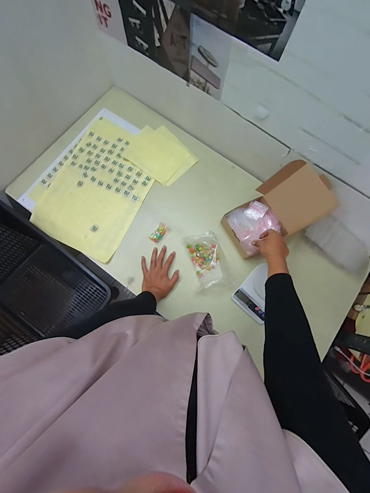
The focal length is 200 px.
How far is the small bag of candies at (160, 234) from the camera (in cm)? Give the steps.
Opposite edges: (166, 225), (153, 242)
Actual size ≈ 7.4 cm
Apparent size = √((166 - 153)² + (242 - 225)²) = 21 px
Distance = focal length × actual size / apparent size = 200 × 7.4 / 21 = 70.5 cm
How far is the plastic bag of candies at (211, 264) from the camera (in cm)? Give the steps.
Opposite edges: (199, 234), (217, 289)
Actual size ≈ 18.8 cm
Apparent size = √((217 - 199)² + (289 - 234)²) = 58 px
Distance = focal length × actual size / apparent size = 200 × 18.8 / 58 = 64.8 cm
